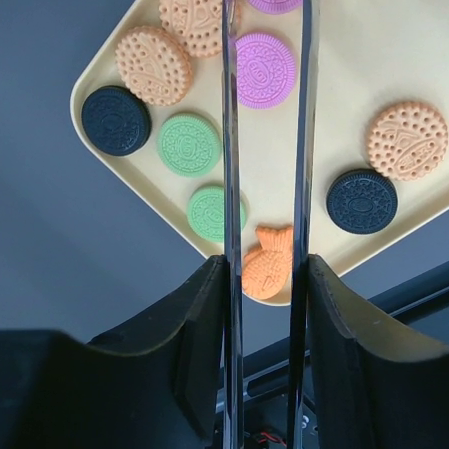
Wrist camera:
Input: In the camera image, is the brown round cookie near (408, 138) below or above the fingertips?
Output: above
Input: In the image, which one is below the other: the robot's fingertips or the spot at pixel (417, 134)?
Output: the robot's fingertips
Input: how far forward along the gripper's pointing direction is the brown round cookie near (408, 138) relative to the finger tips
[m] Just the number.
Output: 0.104
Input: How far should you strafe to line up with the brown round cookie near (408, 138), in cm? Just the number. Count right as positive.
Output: +8.5
